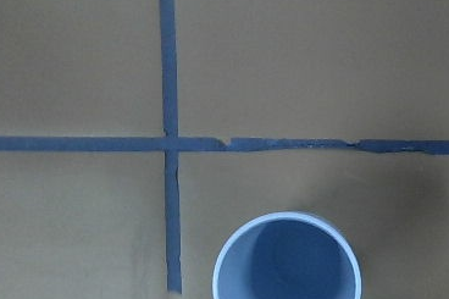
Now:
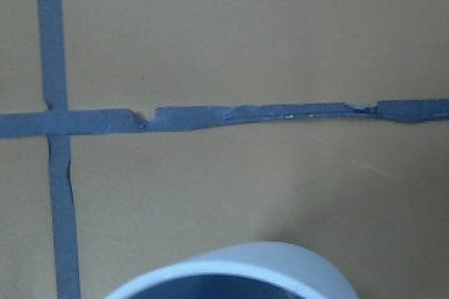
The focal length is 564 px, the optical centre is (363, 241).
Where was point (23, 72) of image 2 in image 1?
[151, 113]
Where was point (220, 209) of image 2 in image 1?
[266, 198]
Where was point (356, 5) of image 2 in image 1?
[349, 85]
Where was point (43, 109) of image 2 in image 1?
[162, 135]
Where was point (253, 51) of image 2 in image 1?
[289, 108]
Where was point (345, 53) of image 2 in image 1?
[342, 112]
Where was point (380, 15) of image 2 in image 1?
[362, 91]
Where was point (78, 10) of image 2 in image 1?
[187, 79]
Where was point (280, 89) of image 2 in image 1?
[304, 130]
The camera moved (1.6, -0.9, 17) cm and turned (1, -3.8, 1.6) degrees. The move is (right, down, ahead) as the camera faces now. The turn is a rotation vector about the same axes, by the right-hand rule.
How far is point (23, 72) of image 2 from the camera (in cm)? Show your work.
Match in image 1: (151, 113)
Lens distortion: small
Corrected for the turn = (151, 113) rotated by (-1, 3.8, -1.6) degrees = (190, 131)
Disparity in x = 190 - 23 = 167 px
Pixels from centre = 190 - 363 = -173 px
Depth = (focal length * move right - pixels from centre * move ahead) / disparity = (564 * 1.6 - (-173) * 17) / 167 = (902.4 - (-2941)) / 167 = 3843.4 / 167 = 23.0 cm
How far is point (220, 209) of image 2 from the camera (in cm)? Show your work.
Match in image 1: (266, 198)
Lens distortion: small
Corrected for the turn = (266, 198) rotated by (-1, 3.8, -1.6) degrees = (303, 210)
Disparity in x = 303 - 220 = 83 px
Pixels from centre = 303 - 363 = -60 px
Depth = (focal length * move right - pixels from centre * move ahead) / disparity = (564 * 1.6 - (-60) * 17) / 83 = (902.4 - (-1020)) / 83 = 1922.4 / 83 = 23.2 cm
